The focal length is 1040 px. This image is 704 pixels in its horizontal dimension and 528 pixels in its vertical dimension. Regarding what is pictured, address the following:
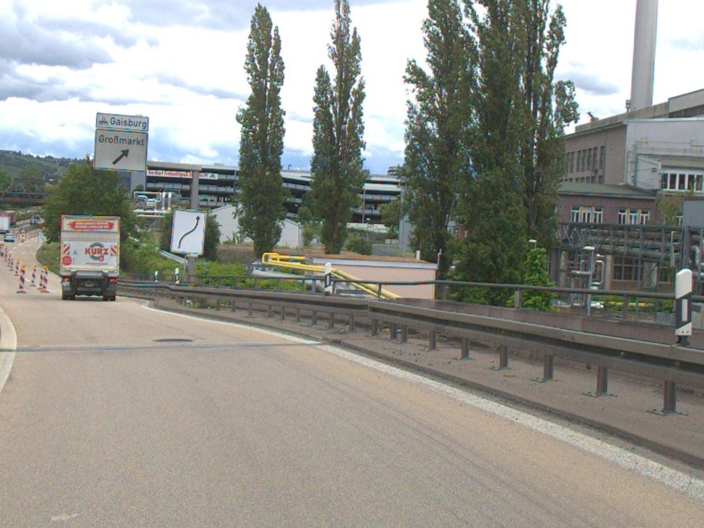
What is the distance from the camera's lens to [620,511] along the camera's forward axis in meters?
6.46

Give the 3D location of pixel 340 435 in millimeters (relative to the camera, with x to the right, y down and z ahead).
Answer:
(-108, 1410, 9018)

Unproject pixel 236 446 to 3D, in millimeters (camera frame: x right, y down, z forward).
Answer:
(-945, 1421, 8528)

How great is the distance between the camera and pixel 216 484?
7.07m

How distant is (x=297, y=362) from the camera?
15.2m

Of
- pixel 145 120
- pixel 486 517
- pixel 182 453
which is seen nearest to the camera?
pixel 486 517

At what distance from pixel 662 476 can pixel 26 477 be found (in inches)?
175

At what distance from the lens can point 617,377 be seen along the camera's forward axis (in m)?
12.9

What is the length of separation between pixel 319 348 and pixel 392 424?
7756mm

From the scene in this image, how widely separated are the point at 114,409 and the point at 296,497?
4.13 m

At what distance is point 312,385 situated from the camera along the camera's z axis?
41.0ft

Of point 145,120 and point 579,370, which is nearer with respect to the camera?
point 579,370

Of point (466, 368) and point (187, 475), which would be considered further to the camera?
point (466, 368)

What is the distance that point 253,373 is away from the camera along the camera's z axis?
1399 cm

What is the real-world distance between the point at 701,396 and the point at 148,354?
8663 millimetres

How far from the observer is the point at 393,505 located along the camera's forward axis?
21.5 feet

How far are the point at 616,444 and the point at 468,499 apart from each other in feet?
7.59

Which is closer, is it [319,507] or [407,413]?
[319,507]

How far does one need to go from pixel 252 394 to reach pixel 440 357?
429cm

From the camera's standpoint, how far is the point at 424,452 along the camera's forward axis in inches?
326

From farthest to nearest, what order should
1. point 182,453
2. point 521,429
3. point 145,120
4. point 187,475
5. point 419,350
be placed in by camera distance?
point 145,120
point 419,350
point 521,429
point 182,453
point 187,475

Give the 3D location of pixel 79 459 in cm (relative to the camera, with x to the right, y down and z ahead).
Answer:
(-208, 142, 784)

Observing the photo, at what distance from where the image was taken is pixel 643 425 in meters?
9.08
